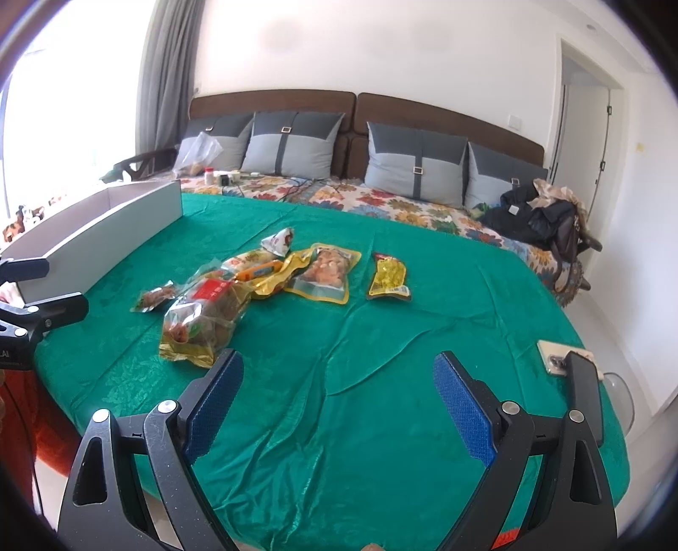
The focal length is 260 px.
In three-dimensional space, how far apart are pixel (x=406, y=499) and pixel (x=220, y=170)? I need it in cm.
about 167 centimeters

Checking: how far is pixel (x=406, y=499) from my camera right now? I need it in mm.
about 148 millimeters

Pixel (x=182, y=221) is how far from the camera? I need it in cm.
about 56 centimeters

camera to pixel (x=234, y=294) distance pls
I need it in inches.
about 11 inches

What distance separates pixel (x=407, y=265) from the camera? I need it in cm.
about 48 centimeters

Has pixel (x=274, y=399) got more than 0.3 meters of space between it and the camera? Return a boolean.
false

